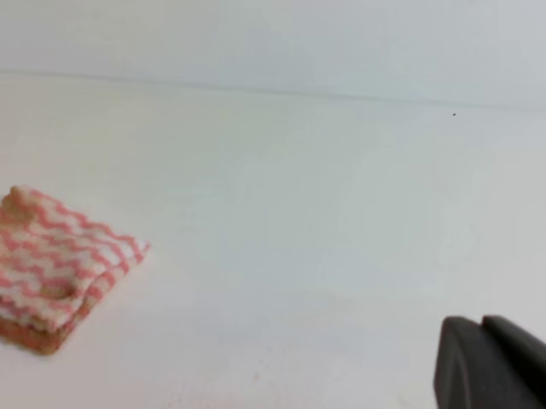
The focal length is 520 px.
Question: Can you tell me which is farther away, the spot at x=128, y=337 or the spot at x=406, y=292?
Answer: The spot at x=406, y=292 is further.

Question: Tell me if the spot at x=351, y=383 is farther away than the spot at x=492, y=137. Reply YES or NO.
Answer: NO

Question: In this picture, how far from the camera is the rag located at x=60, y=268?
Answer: I'd estimate 332 mm.

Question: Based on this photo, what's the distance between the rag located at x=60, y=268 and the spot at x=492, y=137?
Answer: Estimated: 458 mm.

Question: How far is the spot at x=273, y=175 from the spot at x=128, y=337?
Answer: I'd say 209 mm.

